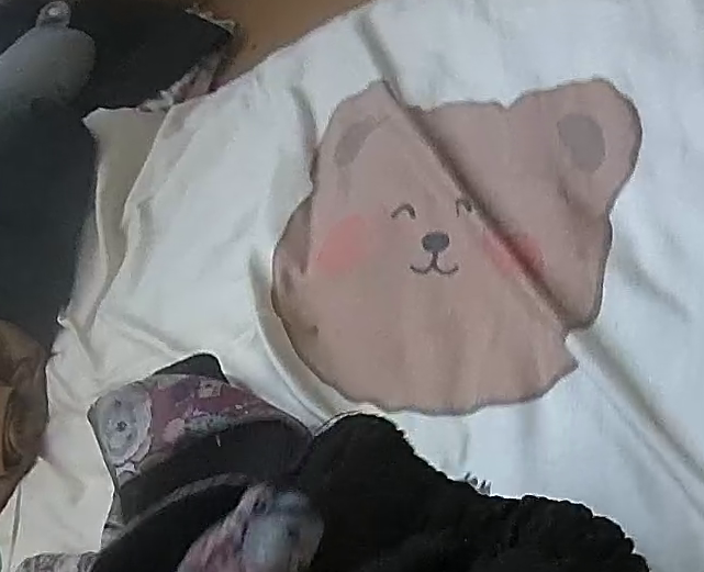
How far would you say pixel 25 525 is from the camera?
1.694 feet

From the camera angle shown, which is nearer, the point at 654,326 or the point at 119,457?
the point at 654,326

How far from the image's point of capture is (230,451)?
1.087 ft

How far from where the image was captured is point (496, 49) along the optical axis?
42.7cm

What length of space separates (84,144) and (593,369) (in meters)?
0.463

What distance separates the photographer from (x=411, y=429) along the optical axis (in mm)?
350

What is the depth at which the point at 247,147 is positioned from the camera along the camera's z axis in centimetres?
54.9

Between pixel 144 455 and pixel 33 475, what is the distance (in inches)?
8.91

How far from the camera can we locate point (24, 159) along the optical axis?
0.619m

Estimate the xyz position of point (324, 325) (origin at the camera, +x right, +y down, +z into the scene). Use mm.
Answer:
(-14, 20, 414)

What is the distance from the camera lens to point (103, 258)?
592mm

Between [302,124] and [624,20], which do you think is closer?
[624,20]

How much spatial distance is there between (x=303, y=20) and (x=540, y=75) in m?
0.298

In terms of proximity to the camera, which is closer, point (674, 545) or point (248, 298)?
point (674, 545)

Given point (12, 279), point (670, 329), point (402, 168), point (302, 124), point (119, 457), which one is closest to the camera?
point (670, 329)

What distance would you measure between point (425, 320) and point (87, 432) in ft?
0.903

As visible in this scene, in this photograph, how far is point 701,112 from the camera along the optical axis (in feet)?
1.056

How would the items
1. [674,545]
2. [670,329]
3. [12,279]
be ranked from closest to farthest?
[674,545], [670,329], [12,279]

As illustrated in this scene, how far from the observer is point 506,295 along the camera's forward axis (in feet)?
1.137

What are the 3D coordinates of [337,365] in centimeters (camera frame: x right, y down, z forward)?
(-0.7, 3.8, 39.7)

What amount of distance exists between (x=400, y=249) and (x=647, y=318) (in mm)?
140

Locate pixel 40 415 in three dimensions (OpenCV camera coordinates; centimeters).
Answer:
(-22.6, 8.9, 56.2)

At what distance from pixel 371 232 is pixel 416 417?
11.3 centimetres
